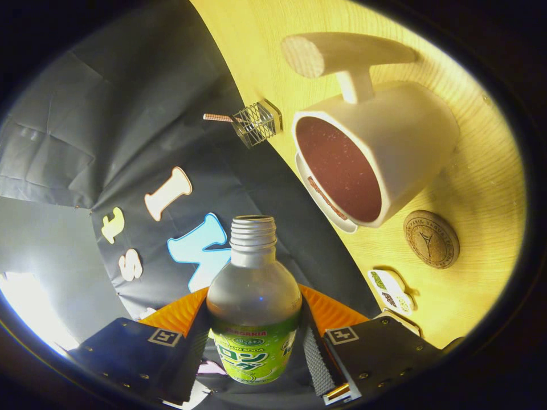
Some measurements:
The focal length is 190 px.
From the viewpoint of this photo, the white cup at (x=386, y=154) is 6.1 centimeters away.
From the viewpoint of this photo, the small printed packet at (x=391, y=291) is 28.6 centimeters away.
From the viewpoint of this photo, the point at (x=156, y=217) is 72.8 centimeters away.
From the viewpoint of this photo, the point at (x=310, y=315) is 9.1 centimeters away.
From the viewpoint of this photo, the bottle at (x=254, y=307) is 8.7 centimeters away.
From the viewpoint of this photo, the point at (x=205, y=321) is 9.4 centimeters away.
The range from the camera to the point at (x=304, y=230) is 60.8 centimeters.
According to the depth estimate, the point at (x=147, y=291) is 67.5 centimeters from the camera.
